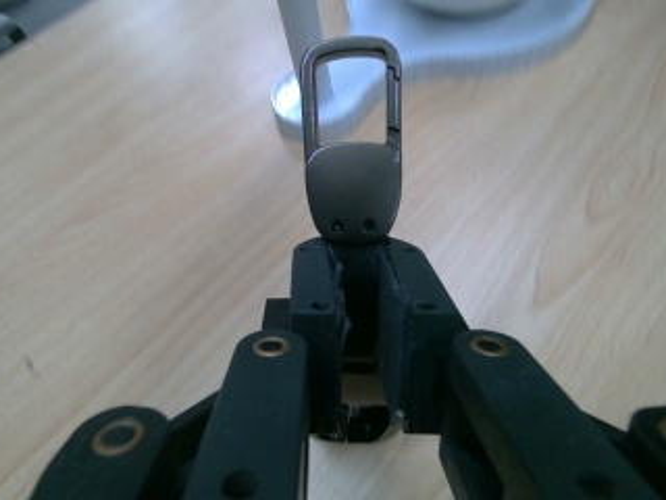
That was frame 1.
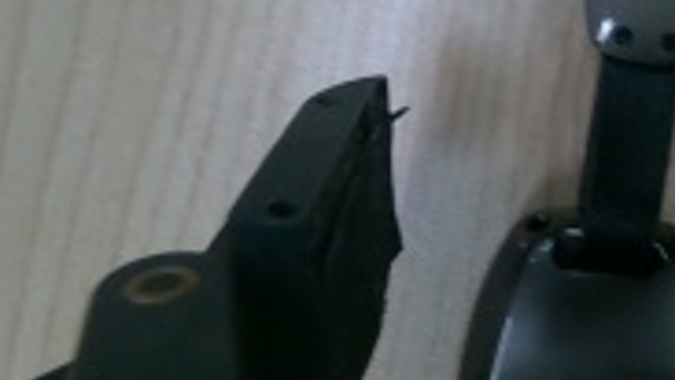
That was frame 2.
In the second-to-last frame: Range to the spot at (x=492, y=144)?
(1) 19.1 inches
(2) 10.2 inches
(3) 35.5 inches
2
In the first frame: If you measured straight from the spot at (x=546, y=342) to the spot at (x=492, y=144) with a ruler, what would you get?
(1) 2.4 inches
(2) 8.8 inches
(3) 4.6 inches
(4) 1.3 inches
3
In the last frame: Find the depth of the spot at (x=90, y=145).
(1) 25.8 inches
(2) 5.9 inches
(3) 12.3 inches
2
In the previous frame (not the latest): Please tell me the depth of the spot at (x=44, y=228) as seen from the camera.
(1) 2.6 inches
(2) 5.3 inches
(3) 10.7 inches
3
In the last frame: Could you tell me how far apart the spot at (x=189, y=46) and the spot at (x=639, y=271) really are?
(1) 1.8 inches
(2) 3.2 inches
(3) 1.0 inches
2
